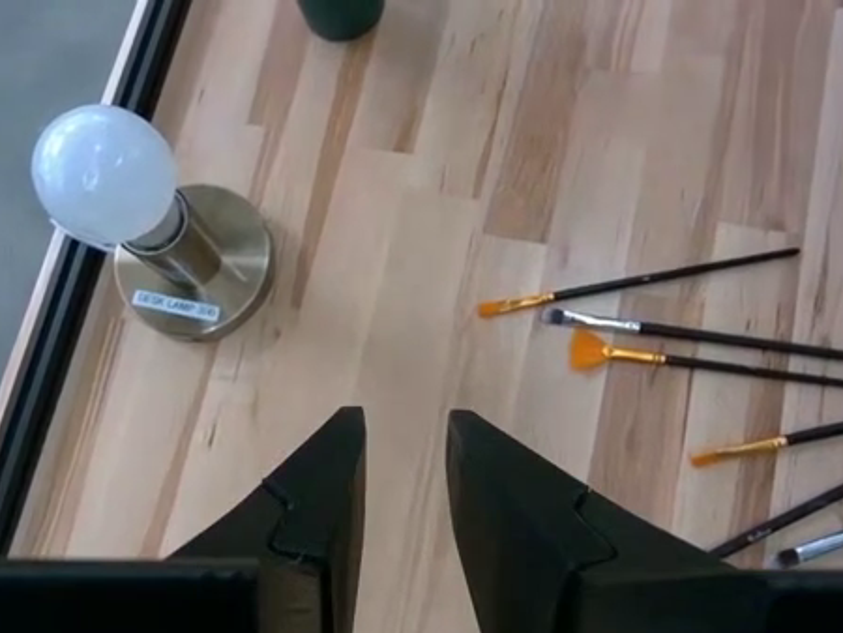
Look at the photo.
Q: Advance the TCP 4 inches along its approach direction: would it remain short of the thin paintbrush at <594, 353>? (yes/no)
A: Yes
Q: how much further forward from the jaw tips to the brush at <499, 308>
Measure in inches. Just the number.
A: 9.3
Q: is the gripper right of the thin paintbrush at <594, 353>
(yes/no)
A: No
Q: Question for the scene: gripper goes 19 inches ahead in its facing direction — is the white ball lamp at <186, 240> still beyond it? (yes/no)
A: No
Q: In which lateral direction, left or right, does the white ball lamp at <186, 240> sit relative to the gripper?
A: left
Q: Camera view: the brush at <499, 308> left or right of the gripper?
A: right
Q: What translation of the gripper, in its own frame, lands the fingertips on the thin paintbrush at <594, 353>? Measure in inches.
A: 4.9 to the right, 2.5 down, 8.4 forward
